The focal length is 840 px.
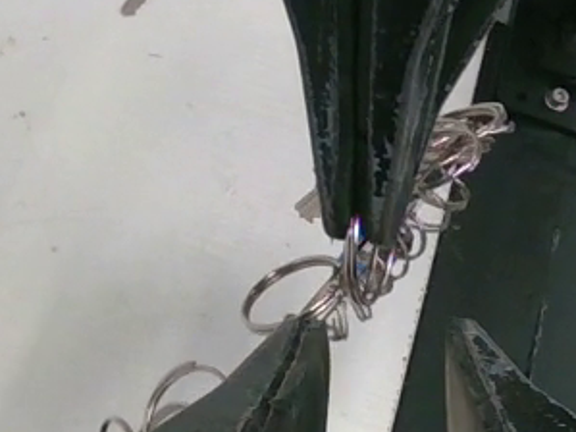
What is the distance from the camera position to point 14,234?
394 mm

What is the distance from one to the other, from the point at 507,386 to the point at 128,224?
31.7 centimetres

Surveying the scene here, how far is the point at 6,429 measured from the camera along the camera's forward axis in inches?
14.16

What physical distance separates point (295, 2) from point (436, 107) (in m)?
0.038

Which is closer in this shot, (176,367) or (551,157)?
(176,367)

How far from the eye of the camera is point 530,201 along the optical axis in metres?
0.439

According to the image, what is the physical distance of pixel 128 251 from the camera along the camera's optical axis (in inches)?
15.68

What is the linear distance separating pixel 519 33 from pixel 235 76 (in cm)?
16.7

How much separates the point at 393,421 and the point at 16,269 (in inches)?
7.21

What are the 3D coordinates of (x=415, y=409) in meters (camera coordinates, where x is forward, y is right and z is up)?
(0.386, 0.060, -0.091)

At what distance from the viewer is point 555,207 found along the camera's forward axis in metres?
0.440

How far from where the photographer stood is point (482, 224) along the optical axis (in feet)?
1.412

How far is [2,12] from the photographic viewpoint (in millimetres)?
440

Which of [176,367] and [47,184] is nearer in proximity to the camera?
[176,367]

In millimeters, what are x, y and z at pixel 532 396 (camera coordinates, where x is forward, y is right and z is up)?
(101, 31, -23)

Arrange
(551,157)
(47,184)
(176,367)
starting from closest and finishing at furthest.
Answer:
(176,367)
(47,184)
(551,157)

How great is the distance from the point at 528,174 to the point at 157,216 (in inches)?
7.78

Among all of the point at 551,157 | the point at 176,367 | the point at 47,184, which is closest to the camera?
the point at 176,367

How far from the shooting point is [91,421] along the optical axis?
0.365m

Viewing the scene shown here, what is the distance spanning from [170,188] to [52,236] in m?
0.058

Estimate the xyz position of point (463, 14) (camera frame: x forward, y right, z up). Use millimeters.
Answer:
(149, 32, 36)

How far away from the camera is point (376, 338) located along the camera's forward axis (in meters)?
0.398
